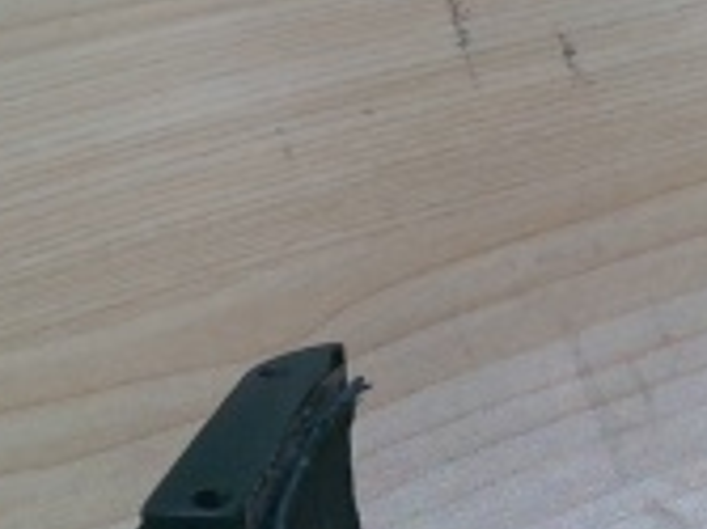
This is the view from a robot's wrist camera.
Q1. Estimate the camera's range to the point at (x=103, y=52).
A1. 22.1 centimetres or so.

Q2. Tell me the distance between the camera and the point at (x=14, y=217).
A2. Depth: 20.0 centimetres.

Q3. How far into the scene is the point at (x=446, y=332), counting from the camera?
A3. Approximately 16.7 centimetres.

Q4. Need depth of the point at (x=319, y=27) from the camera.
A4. Close to 21.4 centimetres.

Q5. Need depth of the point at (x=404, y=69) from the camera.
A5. Close to 20.3 centimetres.

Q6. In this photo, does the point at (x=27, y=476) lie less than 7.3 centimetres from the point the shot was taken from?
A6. No

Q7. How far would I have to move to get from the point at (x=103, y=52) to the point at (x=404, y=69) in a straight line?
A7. About 6.9 centimetres.

